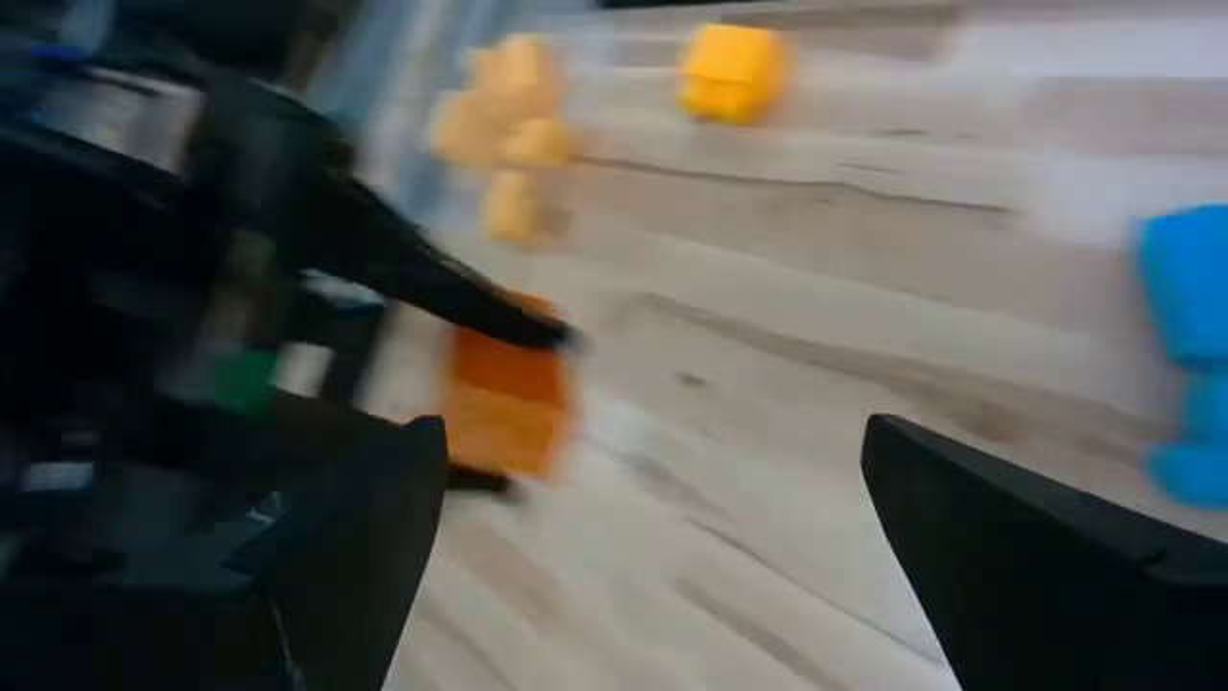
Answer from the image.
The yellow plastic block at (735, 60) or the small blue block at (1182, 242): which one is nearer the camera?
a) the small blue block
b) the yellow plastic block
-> a
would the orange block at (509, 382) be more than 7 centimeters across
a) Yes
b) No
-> b
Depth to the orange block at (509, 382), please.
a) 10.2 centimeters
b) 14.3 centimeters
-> b
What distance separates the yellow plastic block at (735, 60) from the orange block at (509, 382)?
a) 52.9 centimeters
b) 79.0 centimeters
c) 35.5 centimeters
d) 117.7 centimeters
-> c
